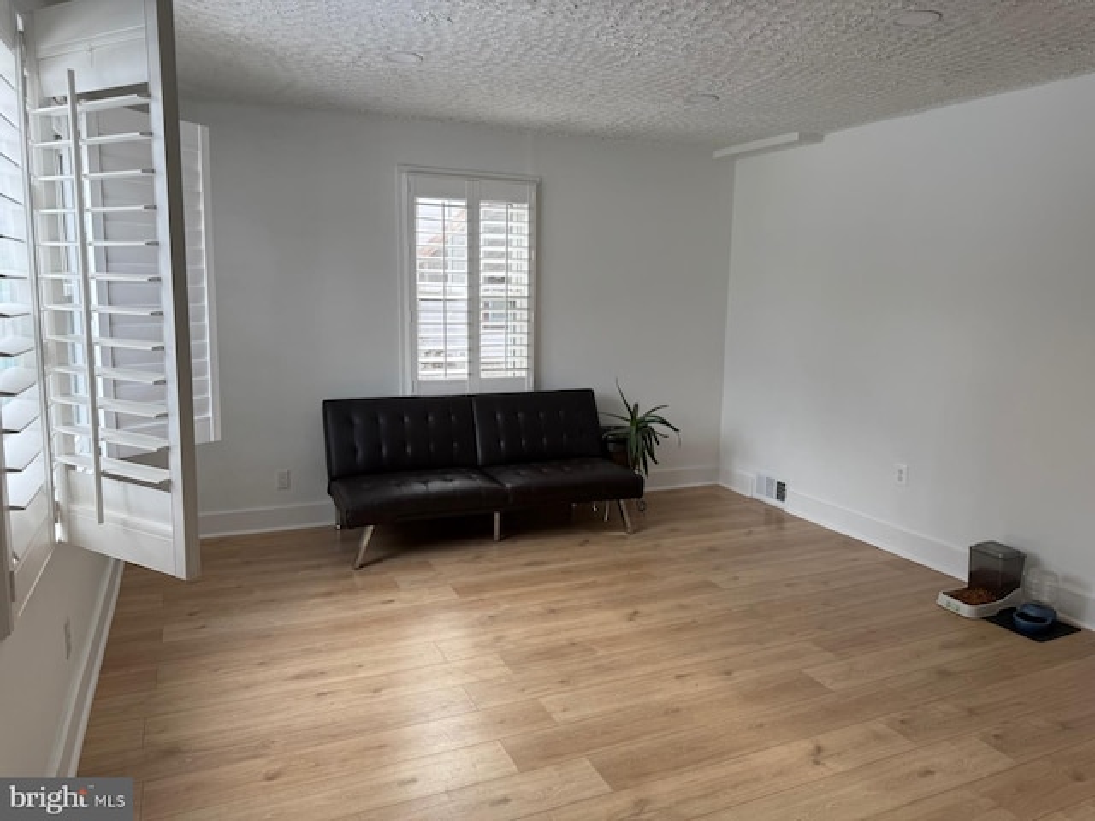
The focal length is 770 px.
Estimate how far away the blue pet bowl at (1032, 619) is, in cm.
340.0
